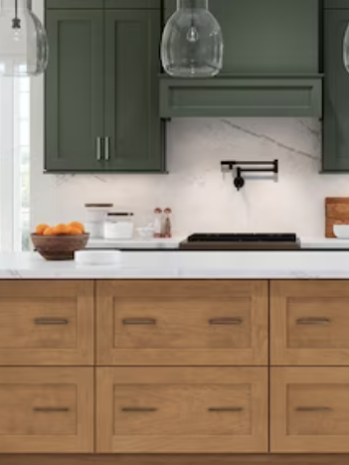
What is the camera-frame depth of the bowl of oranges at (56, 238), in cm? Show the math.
Edge pixels: (31, 241), (88, 237)
True size across the view ≈ 25.1 cm
Apparent size = √((88 - 31)² + (241 - 237)²) = 57 px
Focal length ≈ 980 px
Distance from the camera = focal length × true size / apparent size = 980 × 25.1 / 57 = 431.5 cm
